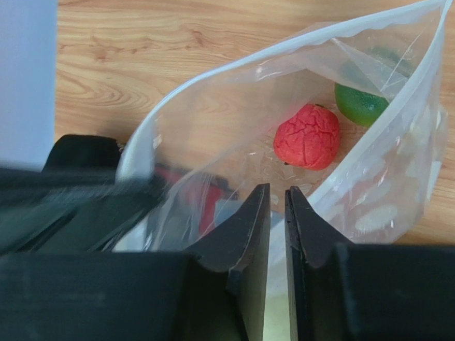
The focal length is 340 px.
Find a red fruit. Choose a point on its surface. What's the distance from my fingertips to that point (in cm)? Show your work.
Where the fingertips would meet: at (275, 191), depth: about 14.9 cm
Red fruit: at (305, 144), depth: about 31.6 cm
Forward = object depth - fingertip depth = 31.6 - 14.9 = 16.7 cm
Right of the fingertips: about 2.8 cm
Down from the fingertips: about -2.5 cm
Total distance = sqrt(forward^2 + right^2 + down^2) = sqrt(16.7^2 + 2.8^2 + (-2.5)^2) = 17.1 cm
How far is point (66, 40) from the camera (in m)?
0.536
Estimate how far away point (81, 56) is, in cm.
52.5
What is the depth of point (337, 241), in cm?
8.5
